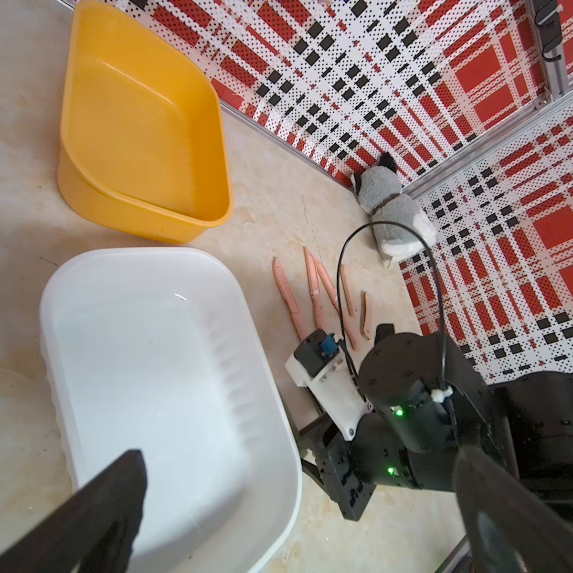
The remaining forward travel before the fingers are even with the yellow storage box @ column 143, row 156 is 34.2 centimetres.
The remaining forward travel before the fingers are even with the white storage box @ column 162, row 380 is 16.6 centimetres.
In the wrist camera image, the vertical offset of the yellow storage box @ column 143, row 156 from the gripper's pointing line is 4.1 centimetres up.
With the gripper as reference, the white storage box @ column 162, row 380 sits to the left.
For alignment with the yellow storage box @ column 143, row 156, the direction of travel is left.
